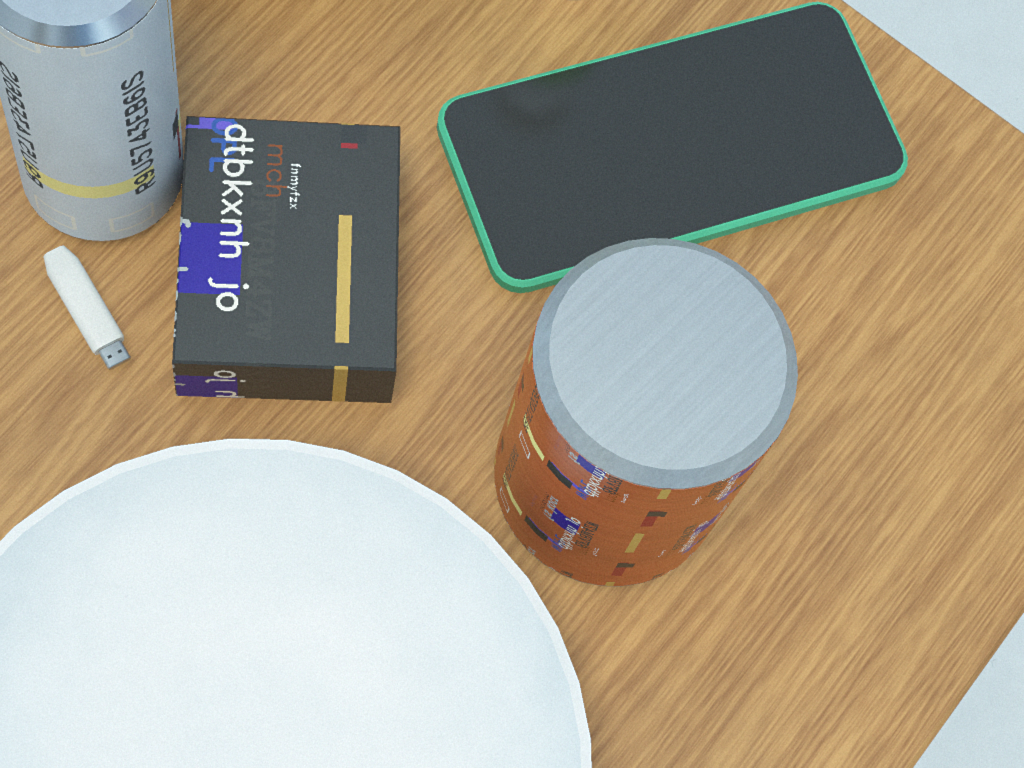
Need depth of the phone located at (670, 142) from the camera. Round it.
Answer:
70cm
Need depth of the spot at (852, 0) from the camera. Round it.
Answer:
178cm
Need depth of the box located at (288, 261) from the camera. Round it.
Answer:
64cm
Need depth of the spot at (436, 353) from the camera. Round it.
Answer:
67cm
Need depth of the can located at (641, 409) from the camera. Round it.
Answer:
55cm
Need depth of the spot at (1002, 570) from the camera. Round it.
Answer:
66cm
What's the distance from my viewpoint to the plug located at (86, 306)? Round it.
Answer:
65cm
